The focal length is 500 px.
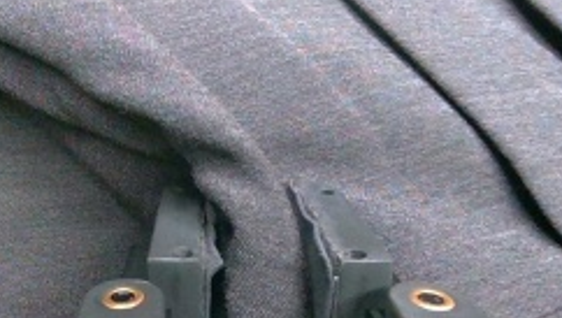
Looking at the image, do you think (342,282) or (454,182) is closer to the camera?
(342,282)

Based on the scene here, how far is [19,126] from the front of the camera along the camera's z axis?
0.396 ft

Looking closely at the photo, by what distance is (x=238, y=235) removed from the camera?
0.090 meters

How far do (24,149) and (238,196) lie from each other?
0.060 m

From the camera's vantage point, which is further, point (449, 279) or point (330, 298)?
point (449, 279)

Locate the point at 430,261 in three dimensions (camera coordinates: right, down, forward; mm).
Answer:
(31, 21, 109)

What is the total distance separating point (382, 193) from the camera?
115 mm

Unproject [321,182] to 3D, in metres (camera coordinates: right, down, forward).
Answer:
(0.008, 0.005, 0.111)

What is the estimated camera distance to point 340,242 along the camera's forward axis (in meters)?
0.084

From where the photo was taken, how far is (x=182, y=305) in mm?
75

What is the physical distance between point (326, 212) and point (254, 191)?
0.045 ft

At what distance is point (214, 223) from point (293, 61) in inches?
1.73

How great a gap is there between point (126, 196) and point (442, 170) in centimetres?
7.3

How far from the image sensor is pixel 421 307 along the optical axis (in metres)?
0.072

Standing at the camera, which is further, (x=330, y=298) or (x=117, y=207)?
(x=117, y=207)

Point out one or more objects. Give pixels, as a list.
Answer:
- cloth [365,94]

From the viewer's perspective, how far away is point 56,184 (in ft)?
0.363

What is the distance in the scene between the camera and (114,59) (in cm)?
9.3
